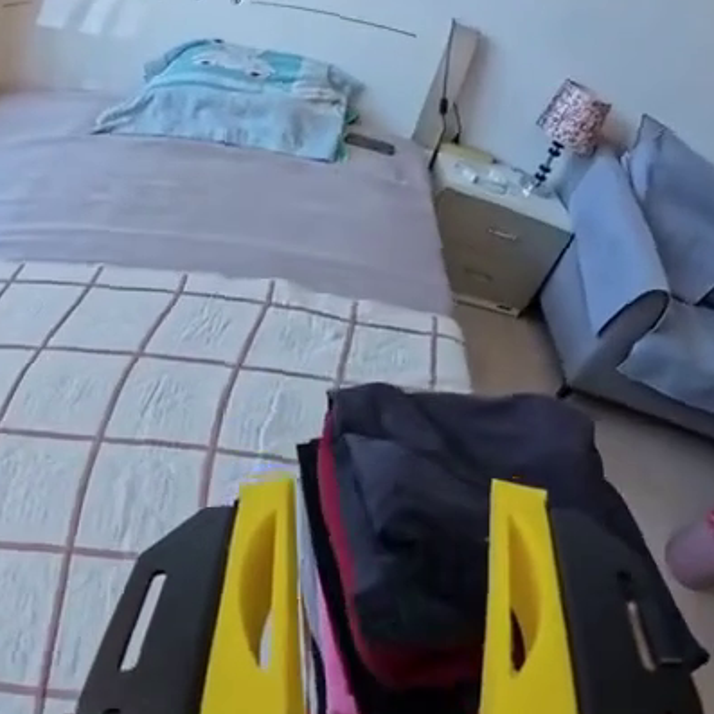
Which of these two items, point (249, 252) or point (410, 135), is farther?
point (410, 135)

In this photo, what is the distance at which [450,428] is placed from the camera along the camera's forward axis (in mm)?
474

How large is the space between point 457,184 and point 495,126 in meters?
0.48

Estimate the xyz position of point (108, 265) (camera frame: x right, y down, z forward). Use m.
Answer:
(-0.542, -0.234, 1.086)

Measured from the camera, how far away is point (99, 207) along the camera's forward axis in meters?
1.26

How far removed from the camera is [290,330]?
103.7 centimetres

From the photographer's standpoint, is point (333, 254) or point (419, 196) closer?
point (333, 254)

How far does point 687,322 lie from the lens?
1946mm

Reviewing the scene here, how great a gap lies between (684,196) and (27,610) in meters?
2.62

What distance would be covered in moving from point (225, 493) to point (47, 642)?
331 mm

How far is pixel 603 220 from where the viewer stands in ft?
6.21

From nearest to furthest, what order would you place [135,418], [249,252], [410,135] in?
[135,418]
[249,252]
[410,135]

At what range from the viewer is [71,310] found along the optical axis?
952mm

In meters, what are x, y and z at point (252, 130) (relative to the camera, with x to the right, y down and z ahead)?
(-0.353, -0.795, 1.714)

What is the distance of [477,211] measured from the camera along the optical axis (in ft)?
6.73

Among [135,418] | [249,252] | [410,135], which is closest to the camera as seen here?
[135,418]

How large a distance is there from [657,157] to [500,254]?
0.83m

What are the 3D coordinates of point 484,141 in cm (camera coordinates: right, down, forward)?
(54.7, -102.1, 227.2)

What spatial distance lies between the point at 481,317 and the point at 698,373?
97.3cm

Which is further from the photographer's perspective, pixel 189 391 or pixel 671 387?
pixel 671 387

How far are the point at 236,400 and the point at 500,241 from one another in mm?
1617

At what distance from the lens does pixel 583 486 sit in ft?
1.36

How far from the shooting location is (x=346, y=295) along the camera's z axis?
46.40 inches
